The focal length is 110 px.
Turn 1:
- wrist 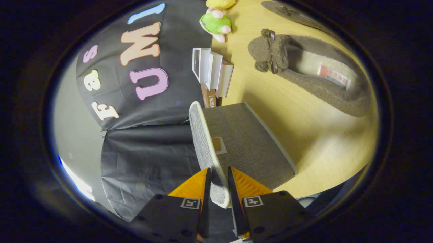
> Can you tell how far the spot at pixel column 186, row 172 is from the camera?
29.1 inches
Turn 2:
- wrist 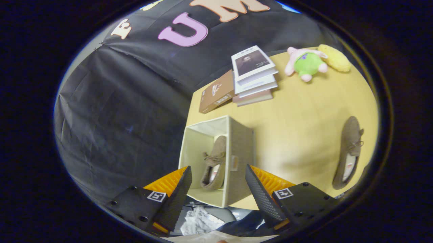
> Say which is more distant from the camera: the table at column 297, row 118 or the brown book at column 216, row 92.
the brown book
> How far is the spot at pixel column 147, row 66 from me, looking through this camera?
25.9 inches
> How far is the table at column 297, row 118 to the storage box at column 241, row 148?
9.1 inches
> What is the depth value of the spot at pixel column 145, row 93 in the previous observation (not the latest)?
30.3 inches
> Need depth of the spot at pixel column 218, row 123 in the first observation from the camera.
9.6 inches
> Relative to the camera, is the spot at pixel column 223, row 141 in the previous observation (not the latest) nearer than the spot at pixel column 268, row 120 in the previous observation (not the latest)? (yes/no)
yes
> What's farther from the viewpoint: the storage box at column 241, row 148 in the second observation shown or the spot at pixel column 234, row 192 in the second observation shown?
the storage box at column 241, row 148 in the second observation shown
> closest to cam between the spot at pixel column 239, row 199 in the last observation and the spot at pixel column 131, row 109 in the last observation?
the spot at pixel column 239, row 199 in the last observation
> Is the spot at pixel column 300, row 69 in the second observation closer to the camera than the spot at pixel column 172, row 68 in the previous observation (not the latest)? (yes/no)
yes
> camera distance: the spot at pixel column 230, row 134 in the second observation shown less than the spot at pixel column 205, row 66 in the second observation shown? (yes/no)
yes
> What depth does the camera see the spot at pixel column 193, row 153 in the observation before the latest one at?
34.0 inches
